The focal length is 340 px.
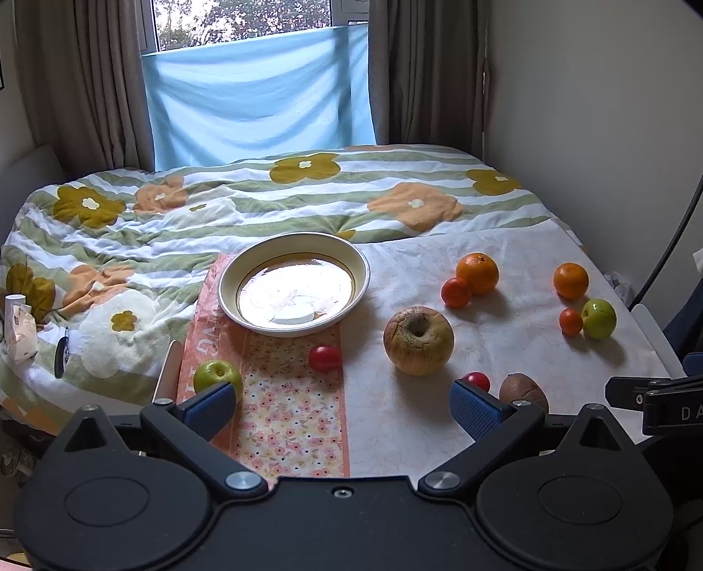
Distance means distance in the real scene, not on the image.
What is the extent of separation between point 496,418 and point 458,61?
5.628 feet

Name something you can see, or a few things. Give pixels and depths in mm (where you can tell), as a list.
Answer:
- large yellowish apple [418,340]: 322 mm
- small green apple [217,375]
- dark pen [60,357]: 578 mm
- small white carton [19,330]
- brown kiwi [523,391]: 292 mm
- empty cream plate [228,282]: 441 mm

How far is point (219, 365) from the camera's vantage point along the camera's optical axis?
317 millimetres

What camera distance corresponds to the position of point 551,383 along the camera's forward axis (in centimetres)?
33.2

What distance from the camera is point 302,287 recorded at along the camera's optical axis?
45.6 cm

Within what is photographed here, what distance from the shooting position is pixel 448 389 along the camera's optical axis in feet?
1.106

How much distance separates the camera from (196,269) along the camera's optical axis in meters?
0.831

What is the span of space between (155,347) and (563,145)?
1416 mm

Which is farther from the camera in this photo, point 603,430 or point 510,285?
point 510,285

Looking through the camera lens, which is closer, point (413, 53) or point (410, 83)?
point (413, 53)

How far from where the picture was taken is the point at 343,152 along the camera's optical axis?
1325mm

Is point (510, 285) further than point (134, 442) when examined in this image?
Yes

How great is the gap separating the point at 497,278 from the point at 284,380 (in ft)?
0.997

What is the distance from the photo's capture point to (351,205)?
40.40 inches

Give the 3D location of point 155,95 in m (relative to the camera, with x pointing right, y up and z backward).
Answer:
(-0.950, 0.958, -1.260)

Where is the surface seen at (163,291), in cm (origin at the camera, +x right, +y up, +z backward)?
(-48.3, -0.8, -77.3)

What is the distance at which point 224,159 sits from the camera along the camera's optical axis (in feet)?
5.138

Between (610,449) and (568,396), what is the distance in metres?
0.318
